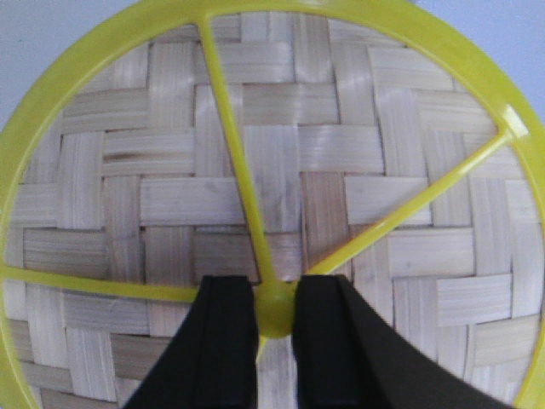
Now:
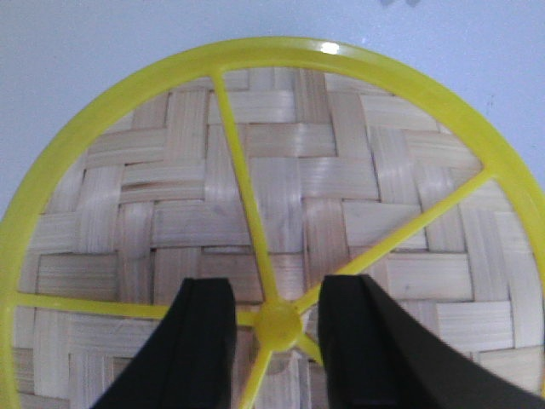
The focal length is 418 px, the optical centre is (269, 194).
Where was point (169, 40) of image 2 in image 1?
hidden
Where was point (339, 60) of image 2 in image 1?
moved
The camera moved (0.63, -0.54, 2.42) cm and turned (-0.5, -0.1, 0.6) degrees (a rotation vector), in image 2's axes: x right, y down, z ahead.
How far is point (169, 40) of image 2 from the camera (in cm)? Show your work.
Match in image 1: hidden, so can't triangulate
Depth by eye ≈ 33.7 cm
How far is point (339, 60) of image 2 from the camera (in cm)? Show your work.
Match in image 1: it moved, so can't triangulate
Depth by eye ≈ 17.0 cm
